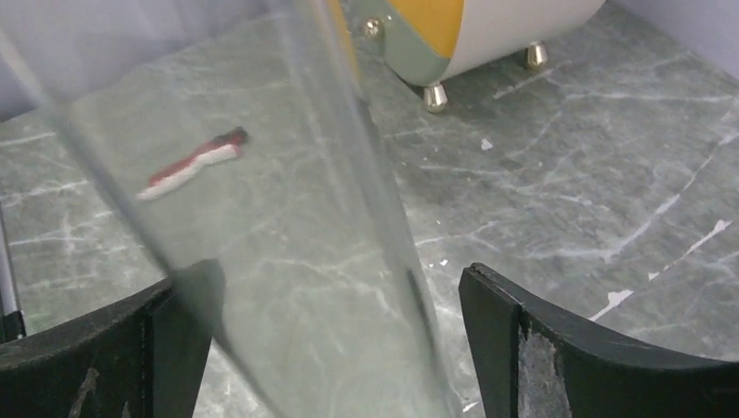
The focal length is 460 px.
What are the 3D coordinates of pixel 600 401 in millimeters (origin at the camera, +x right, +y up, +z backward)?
(32, -27, -64)

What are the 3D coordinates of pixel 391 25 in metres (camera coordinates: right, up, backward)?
(0.020, 0.173, -0.438)

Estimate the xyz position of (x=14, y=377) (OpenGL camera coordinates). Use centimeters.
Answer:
(-4.9, -2.3, -6.1)

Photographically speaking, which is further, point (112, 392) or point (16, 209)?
point (16, 209)

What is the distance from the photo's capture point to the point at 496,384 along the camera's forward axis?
0.11 m

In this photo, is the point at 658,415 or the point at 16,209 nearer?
the point at 658,415

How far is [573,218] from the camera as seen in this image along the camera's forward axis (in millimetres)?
403

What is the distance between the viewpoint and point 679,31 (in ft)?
1.70

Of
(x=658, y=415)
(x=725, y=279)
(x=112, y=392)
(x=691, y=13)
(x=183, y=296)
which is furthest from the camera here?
(x=691, y=13)

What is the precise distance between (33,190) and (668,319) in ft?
1.89

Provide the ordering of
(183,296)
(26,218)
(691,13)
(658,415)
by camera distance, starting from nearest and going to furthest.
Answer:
(658,415)
(183,296)
(26,218)
(691,13)

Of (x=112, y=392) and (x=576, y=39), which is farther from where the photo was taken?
(x=576, y=39)

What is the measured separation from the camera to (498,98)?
0.48 m

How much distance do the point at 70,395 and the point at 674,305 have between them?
1.324 ft

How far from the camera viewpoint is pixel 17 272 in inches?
15.54

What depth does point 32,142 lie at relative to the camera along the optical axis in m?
0.48

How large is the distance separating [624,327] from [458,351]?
0.13m

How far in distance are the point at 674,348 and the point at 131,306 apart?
1.227ft

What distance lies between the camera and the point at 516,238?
39.4cm

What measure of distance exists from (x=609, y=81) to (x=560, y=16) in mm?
125

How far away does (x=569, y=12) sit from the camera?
16.06 inches

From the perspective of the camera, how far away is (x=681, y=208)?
40.3cm

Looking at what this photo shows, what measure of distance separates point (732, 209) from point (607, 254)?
12.3 cm
